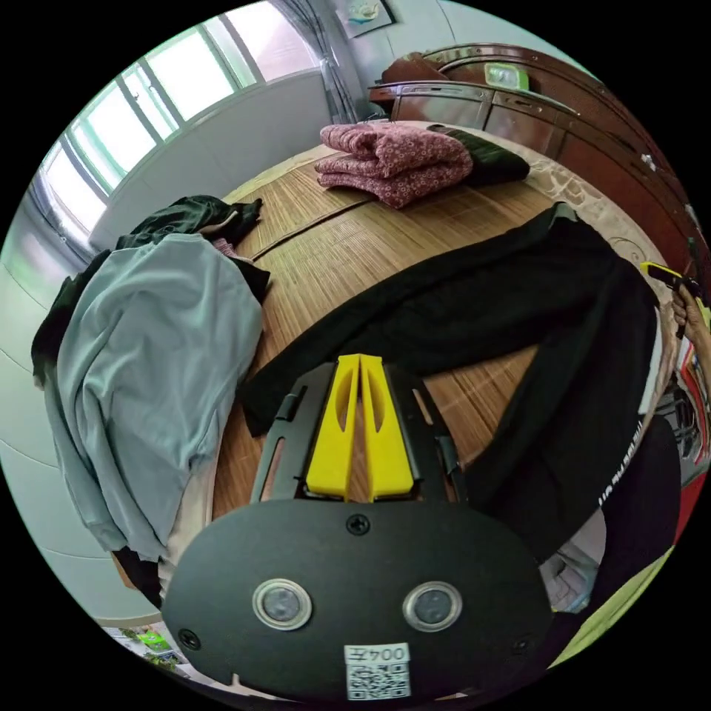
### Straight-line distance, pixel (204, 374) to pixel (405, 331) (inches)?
12.9

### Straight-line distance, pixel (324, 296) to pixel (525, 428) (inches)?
14.5

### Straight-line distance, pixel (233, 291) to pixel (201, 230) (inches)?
11.5

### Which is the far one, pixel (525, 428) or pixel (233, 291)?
pixel (233, 291)

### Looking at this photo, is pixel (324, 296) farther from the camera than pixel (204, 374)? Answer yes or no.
Yes

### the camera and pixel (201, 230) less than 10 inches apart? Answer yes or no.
No

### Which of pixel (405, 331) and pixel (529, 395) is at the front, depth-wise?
pixel (529, 395)

